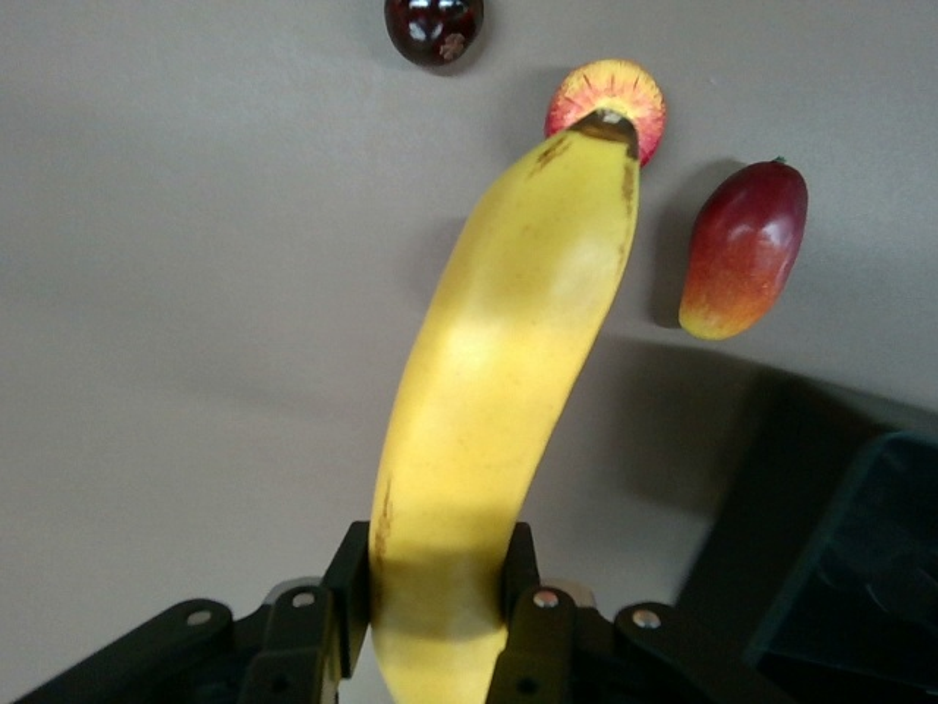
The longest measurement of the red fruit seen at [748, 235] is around 112 millimeters.
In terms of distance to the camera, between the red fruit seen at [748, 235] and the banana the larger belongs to the red fruit.
